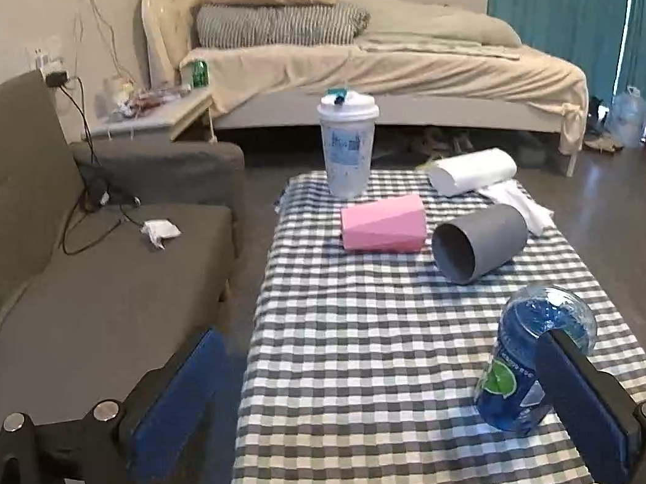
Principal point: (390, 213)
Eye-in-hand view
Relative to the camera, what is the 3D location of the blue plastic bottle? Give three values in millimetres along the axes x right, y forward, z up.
(94, 237, -129)
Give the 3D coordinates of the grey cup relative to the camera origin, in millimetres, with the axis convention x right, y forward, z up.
(95, 376, -22)
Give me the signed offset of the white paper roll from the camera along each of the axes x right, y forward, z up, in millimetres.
(142, 577, 79)
